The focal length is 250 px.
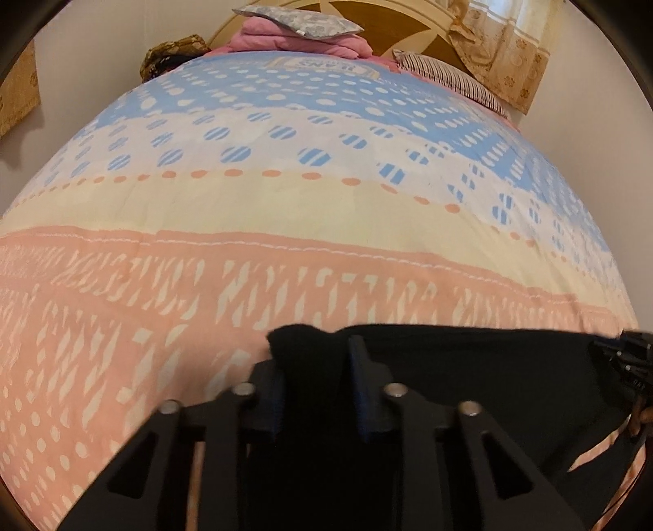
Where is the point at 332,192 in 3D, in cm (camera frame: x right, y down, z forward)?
(1.0, -6.5, 18.2)

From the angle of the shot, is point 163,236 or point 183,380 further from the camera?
point 163,236

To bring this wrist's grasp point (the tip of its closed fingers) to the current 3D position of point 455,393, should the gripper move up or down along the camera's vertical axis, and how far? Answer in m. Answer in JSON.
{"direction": "down", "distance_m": 0.031}

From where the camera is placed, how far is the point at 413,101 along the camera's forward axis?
0.429 meters

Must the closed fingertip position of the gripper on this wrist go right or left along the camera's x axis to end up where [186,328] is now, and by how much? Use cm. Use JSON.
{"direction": "left", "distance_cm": 6.8}

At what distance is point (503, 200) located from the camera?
247mm

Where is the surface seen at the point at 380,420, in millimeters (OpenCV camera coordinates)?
(20, 46, 70)

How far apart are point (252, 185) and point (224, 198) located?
0.080ft

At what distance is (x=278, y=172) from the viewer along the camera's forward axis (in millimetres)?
188

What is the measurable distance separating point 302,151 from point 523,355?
0.817 feet

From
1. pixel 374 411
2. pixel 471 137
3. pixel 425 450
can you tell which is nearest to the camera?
pixel 425 450

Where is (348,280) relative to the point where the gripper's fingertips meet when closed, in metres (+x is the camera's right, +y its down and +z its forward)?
(0.017, -0.034, 0.014)

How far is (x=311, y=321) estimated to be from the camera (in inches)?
5.02

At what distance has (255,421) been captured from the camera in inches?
2.63

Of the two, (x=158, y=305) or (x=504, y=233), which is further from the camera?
(x=504, y=233)

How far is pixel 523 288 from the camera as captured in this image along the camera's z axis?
0.171 metres

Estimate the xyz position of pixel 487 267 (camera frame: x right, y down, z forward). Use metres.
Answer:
(0.139, -0.009, 0.173)

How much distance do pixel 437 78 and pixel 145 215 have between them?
4.380ft

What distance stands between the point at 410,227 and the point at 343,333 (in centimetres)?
9.9

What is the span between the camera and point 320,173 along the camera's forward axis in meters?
0.194

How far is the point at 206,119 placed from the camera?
23.6 centimetres

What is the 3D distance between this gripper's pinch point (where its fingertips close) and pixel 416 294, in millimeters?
67

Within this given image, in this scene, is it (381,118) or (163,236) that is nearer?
(163,236)

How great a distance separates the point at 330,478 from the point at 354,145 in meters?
0.274

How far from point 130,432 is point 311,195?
0.619 ft

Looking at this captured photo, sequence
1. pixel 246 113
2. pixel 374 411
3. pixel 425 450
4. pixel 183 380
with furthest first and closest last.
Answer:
pixel 246 113 > pixel 183 380 > pixel 374 411 > pixel 425 450

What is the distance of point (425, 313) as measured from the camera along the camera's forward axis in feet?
0.461
